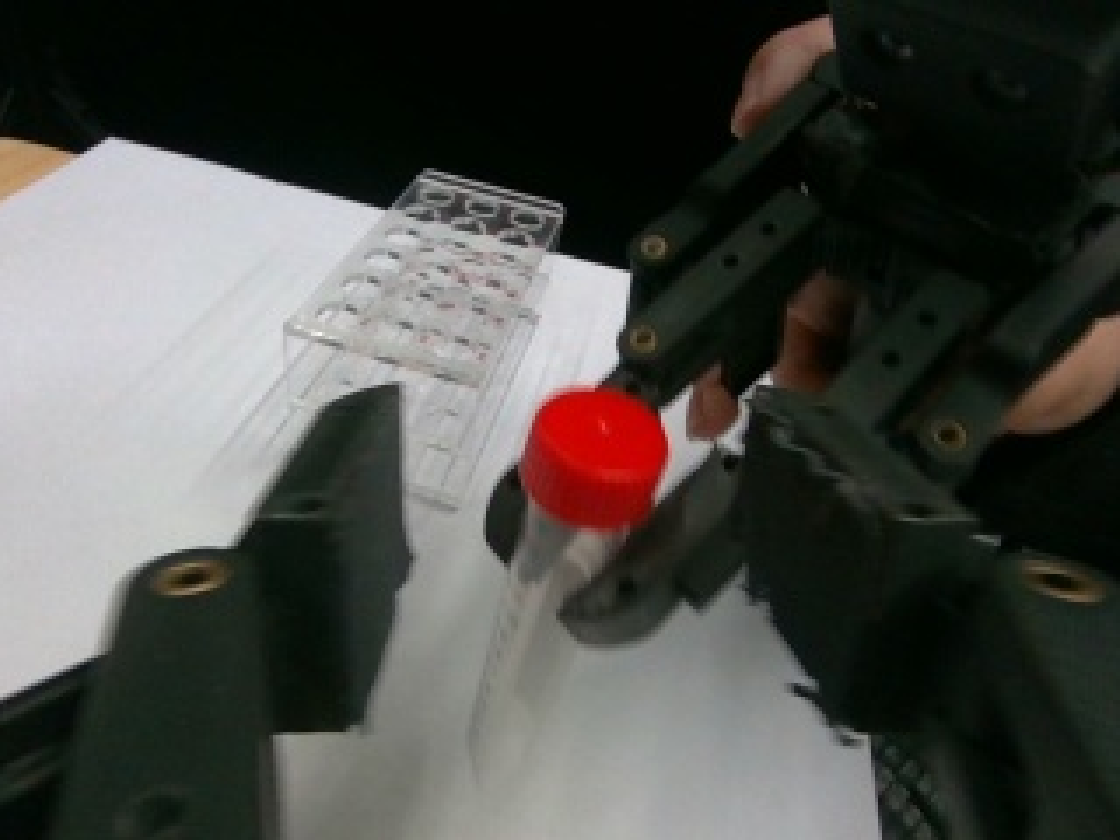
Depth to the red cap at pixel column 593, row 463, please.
110 mm
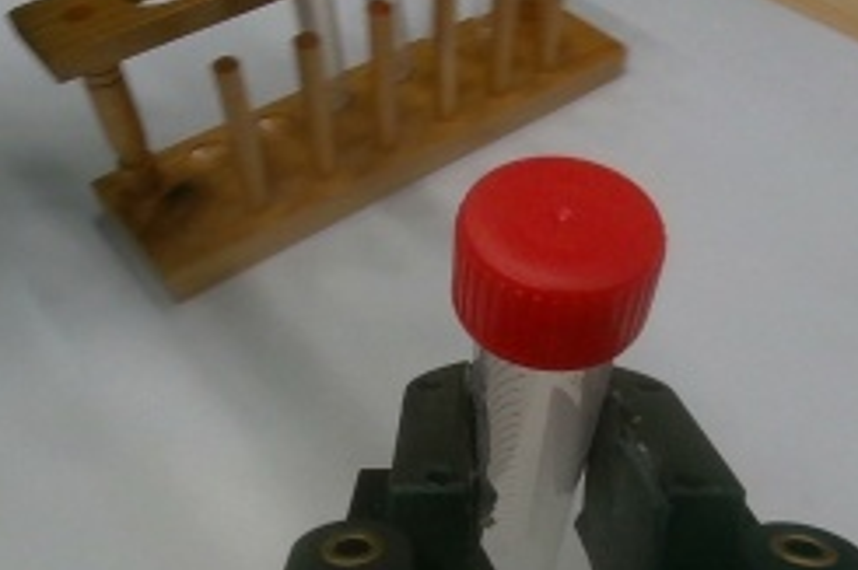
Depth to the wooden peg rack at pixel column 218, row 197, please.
294 mm
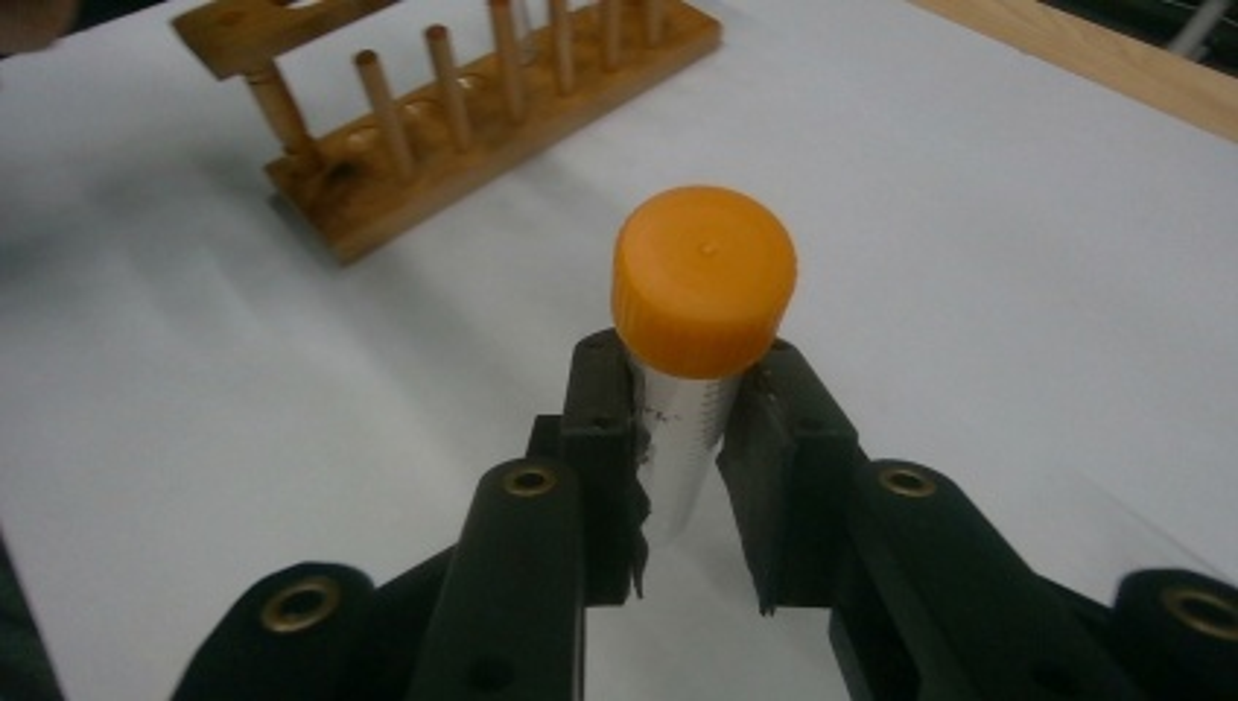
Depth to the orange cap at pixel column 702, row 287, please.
55 mm
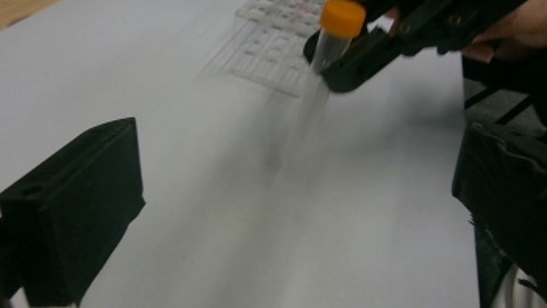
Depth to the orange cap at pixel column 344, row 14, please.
161 mm
